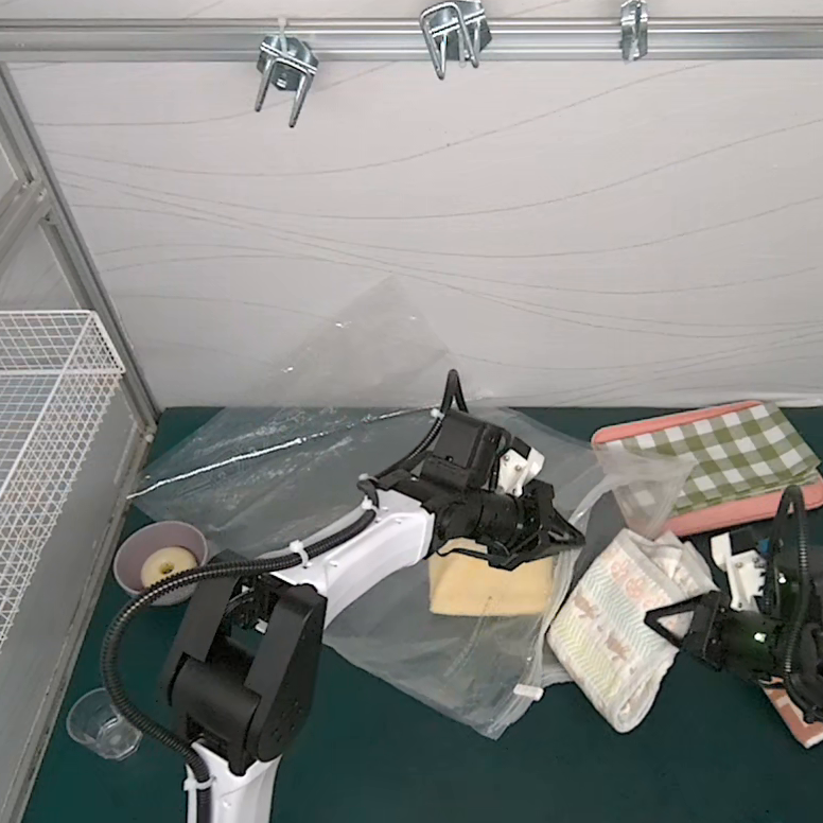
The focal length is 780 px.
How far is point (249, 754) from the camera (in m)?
0.532
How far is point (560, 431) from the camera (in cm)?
119.7
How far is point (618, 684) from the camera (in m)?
0.828
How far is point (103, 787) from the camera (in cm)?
86.3
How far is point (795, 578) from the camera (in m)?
0.661
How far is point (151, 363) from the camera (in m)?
1.194
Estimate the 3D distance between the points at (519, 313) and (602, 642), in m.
0.515
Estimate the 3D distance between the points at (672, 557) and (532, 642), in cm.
18.2
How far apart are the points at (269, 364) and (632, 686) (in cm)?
74.9
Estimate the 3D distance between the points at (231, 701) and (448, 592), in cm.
50.3
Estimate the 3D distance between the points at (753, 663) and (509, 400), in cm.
63.8
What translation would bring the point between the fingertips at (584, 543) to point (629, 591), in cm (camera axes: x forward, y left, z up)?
-2.1, -4.8, -5.2
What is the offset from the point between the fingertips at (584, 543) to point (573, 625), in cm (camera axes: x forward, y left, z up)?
1.7, 1.2, -9.8
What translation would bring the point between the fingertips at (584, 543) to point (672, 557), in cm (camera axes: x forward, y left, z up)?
-3.7, -9.3, -1.2
